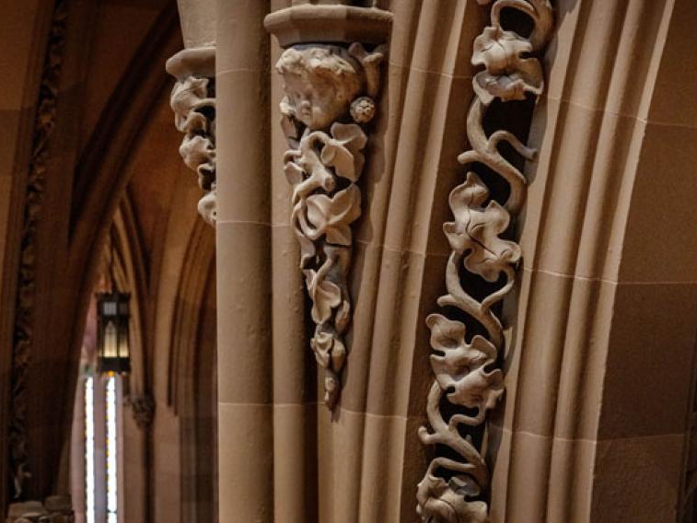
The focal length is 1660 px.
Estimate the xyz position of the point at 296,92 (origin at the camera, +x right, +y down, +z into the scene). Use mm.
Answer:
(-96, -314, 3087)

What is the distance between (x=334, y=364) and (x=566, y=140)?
0.65 m

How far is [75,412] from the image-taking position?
52.7ft

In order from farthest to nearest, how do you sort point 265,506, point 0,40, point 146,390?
point 146,390 → point 0,40 → point 265,506

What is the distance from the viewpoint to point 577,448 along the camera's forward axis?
298 cm

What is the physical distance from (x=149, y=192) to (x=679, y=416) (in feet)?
34.2

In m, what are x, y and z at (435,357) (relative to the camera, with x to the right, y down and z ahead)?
(0.16, 0.18, 3.06)

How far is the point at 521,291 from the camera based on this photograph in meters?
2.98

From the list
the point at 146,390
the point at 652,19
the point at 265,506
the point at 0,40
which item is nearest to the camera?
the point at 652,19

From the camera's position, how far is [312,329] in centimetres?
329

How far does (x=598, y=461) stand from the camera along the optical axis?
9.70ft

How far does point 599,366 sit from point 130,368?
10.8 m

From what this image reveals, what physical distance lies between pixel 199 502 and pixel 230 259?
10.7 m

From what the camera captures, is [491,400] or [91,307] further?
[91,307]

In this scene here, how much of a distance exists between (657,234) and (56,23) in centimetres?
457

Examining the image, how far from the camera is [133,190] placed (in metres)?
13.2

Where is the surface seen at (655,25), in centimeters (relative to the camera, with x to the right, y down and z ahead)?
(52, -40, 279)

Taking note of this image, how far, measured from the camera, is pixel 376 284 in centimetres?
314

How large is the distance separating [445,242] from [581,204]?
11.7 inches

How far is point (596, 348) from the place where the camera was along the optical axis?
115 inches

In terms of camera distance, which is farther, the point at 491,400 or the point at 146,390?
the point at 146,390

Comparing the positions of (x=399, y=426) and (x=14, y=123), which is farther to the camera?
(x=14, y=123)

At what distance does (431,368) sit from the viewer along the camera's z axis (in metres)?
3.11
